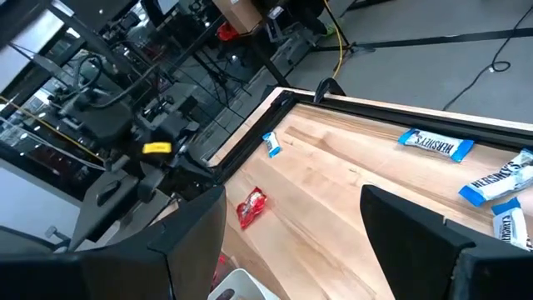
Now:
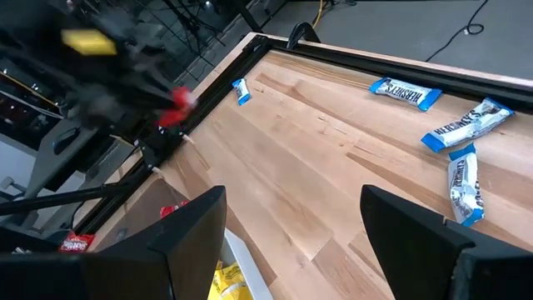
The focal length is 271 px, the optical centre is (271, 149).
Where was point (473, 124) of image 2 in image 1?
[514, 176]
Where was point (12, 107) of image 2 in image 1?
[59, 159]
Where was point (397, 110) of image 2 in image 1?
[429, 161]
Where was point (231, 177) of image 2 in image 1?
[266, 231]
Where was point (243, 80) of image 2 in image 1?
[273, 133]
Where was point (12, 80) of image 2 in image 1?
[62, 135]
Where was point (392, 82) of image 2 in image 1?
[421, 133]
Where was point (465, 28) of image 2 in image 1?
[490, 66]
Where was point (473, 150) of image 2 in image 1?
[517, 204]
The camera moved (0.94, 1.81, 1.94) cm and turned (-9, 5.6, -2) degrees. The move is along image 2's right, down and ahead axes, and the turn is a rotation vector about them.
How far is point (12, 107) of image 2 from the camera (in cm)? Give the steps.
Match in image 1: (59, 159)
Lens distortion: small
Corrected for the turn = (59, 159) rotated by (9, -5.6, 2) degrees = (11, 107)
Shift in x = 11 - 12 = -1 px, too small to triangulate
Depth by eye ~ 286.3 cm
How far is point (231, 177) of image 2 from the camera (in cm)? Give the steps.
Match in image 1: (266, 231)
Lens distortion: small
Corrected for the turn = (266, 231) rotated by (9, -5.6, 2) degrees = (238, 186)
Shift in y = 186 - 177 = 9 px, too small to triangulate
Depth by eye ~ 49.5 cm
